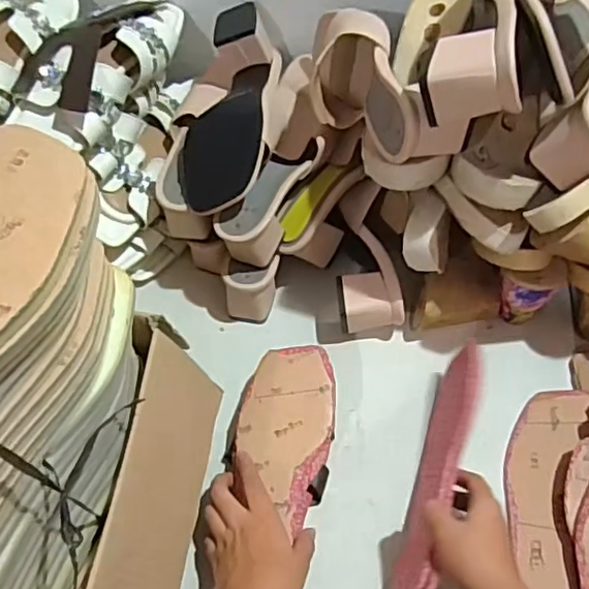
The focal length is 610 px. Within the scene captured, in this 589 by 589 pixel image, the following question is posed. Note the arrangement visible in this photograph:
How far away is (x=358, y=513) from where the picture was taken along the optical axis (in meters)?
0.556

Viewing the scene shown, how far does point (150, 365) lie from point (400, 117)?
0.889 ft

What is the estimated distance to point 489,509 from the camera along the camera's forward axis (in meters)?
0.466

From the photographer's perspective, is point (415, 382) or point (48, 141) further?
point (415, 382)

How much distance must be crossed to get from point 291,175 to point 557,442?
36.4 cm

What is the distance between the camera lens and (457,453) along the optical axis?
51.8 cm

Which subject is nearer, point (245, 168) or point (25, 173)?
point (25, 173)

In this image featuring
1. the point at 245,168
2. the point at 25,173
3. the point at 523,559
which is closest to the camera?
the point at 25,173

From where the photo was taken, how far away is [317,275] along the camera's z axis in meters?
0.698

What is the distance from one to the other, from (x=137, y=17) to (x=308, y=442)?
1.518 feet

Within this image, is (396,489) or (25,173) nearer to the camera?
(25,173)

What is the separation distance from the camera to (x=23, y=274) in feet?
0.873

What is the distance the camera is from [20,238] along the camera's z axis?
27.6cm

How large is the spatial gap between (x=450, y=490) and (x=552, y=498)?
4.49 inches

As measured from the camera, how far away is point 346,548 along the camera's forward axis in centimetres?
53.9

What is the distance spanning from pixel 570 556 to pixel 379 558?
16.1 cm

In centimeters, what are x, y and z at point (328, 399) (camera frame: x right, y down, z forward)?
(3.2, 10.1, 57.9)

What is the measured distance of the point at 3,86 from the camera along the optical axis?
58.9 cm

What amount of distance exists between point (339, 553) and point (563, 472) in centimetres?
21.5

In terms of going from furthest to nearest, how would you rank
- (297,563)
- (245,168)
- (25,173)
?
1. (245,168)
2. (297,563)
3. (25,173)

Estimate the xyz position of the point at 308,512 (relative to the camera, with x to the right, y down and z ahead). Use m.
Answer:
(0.013, 0.202, 0.553)

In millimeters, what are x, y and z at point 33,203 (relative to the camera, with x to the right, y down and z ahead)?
(-122, -42, 287)

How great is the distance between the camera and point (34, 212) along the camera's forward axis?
28.5cm
